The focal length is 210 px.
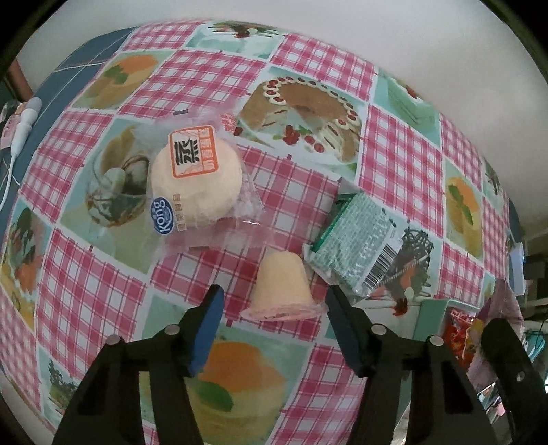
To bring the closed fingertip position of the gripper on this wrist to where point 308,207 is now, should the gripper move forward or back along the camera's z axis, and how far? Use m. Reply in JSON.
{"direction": "forward", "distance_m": 0.023}

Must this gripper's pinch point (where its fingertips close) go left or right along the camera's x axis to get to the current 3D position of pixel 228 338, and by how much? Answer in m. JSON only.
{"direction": "left", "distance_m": 0.029}

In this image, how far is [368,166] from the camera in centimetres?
17.1

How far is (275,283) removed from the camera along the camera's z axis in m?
0.110

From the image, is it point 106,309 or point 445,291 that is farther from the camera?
point 445,291

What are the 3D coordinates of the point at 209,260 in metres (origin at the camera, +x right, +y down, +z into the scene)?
(-0.042, 0.017, 0.135)

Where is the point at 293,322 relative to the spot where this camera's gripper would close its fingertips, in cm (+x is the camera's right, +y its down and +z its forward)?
(1.4, 2.5, 0.4)

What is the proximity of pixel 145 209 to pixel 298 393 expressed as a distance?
177 mm

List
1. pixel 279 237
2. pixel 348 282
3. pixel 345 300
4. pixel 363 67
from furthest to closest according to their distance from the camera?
pixel 363 67, pixel 279 237, pixel 348 282, pixel 345 300

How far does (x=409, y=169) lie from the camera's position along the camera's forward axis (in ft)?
0.601

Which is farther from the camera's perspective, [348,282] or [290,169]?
[290,169]

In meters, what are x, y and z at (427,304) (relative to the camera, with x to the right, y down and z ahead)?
(0.140, 0.063, 0.145)

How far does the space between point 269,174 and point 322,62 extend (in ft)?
0.577

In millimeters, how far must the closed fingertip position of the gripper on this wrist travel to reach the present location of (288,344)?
41

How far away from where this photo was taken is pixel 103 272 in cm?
11.8

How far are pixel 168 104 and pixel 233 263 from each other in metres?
0.162

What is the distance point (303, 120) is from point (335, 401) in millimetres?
244

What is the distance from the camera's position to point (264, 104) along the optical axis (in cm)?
16.8

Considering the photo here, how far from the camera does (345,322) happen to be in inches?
3.30

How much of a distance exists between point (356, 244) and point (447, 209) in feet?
0.552

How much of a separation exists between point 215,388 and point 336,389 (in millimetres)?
92

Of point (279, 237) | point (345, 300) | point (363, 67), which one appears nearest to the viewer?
point (345, 300)

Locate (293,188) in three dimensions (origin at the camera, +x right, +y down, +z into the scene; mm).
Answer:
(15, -35, 155)

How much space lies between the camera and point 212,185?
107 mm

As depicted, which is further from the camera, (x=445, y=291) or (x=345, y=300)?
(x=445, y=291)

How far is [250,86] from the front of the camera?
6.71 inches

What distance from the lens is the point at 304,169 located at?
6.27 inches
